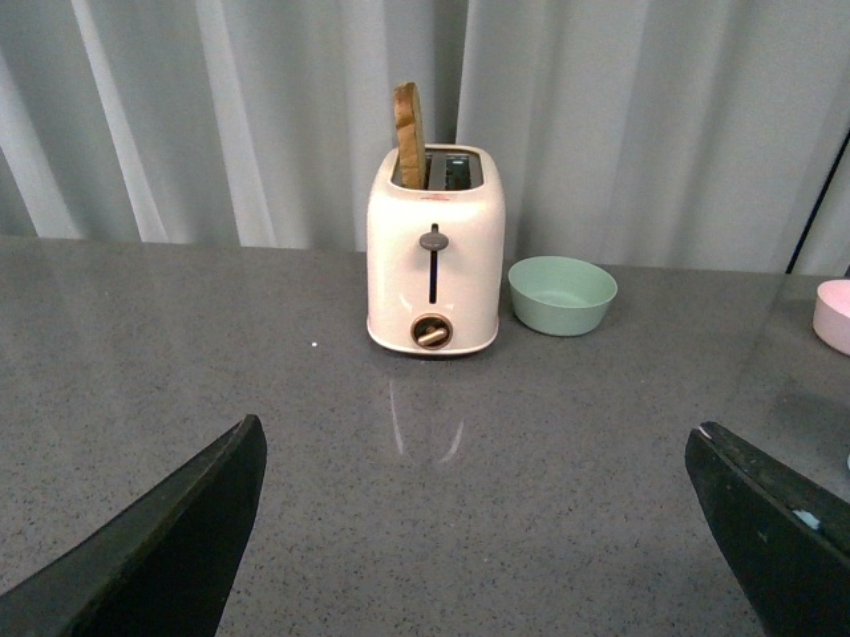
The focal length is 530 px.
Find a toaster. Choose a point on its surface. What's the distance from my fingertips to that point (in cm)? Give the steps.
Where the fingertips would meet: pixel (470, 437), depth ≈ 10.2 cm
Toaster: pixel (434, 239), depth ≈ 44.0 cm
Ahead = object depth − fingertip depth = 44.0 − 10.2 = 33.8 cm
Right of the fingertips ≈ 0.0 cm
Down from the fingertips ≈ -9.3 cm
Straight-line distance = √(ahead² + right² + down²) = √(33.8² + 0.0² + (-9.3)²) = 35.1 cm
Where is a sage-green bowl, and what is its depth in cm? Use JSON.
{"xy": [562, 295], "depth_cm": 64.7}
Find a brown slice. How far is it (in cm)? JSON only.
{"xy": [405, 96], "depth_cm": 48.5}
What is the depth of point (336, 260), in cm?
74.2
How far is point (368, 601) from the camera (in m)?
0.32
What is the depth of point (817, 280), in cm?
71.1
